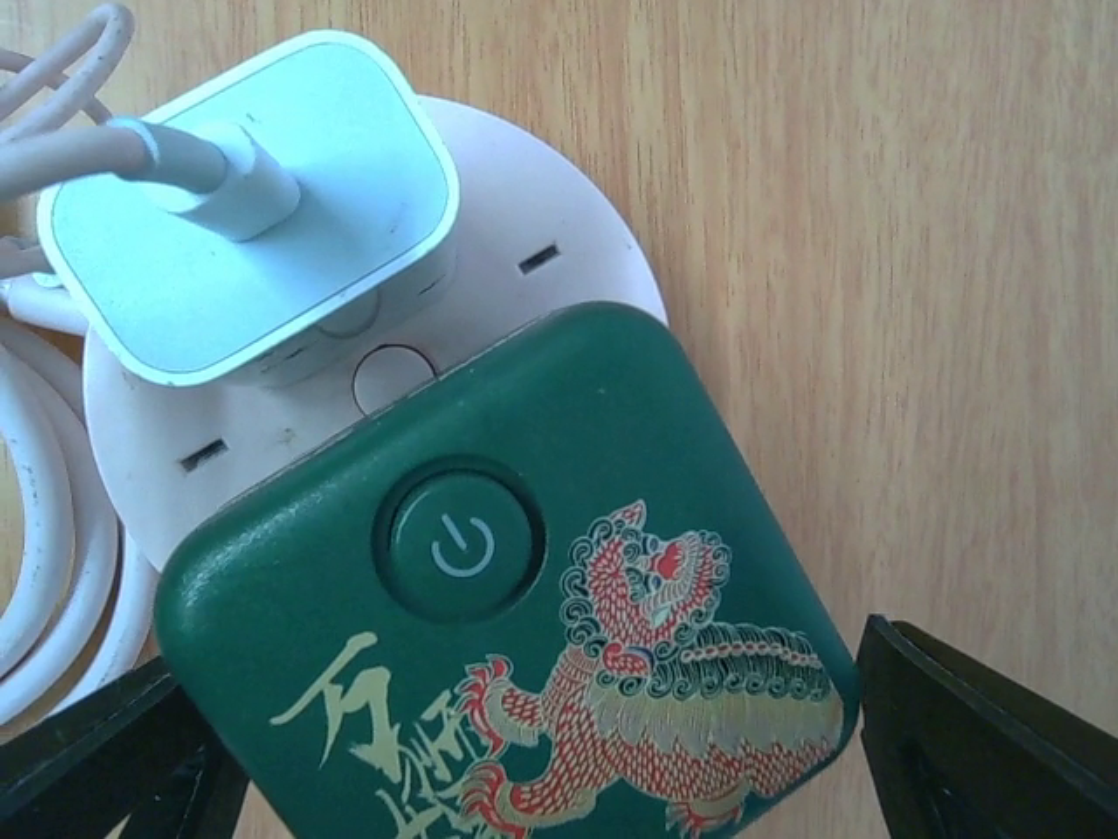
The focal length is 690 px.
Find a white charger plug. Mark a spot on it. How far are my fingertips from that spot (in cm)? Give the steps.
Where the fingertips would meet: at (558, 658), depth ≈ 9.5 cm
White charger plug: at (227, 289), depth ≈ 7.5 cm
Ahead = object depth - fingertip depth = 7.5 - 9.5 = -2.0 cm
Right of the fingertips ≈ -3.6 cm
Down from the fingertips ≈ -4.8 cm
Distance = √(ahead² + right² + down²) = √((-2.0)² + (-3.6)² + (-4.8)²) = 6.3 cm
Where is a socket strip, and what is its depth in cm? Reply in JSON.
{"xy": [545, 245], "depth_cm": 12.2}
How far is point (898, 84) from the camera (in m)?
0.16
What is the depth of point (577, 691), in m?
0.07
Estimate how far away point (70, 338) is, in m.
0.13
